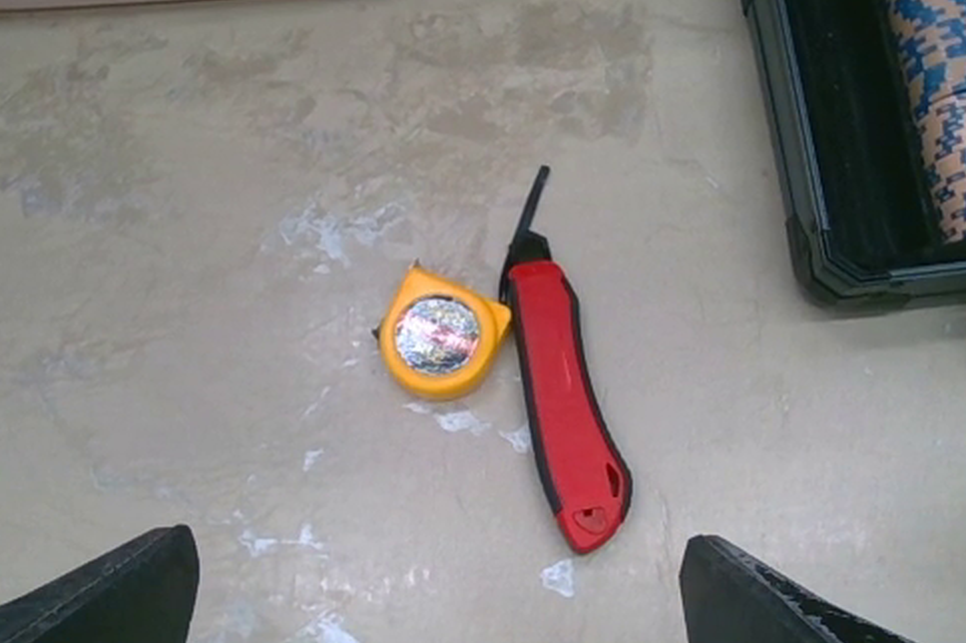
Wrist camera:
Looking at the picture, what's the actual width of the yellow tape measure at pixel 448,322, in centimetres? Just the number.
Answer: 5.5
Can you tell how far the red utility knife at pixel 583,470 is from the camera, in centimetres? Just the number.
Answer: 39.6
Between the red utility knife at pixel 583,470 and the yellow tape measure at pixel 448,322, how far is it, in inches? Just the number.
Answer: 3.8
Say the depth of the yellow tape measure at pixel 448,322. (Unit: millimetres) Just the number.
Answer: 415
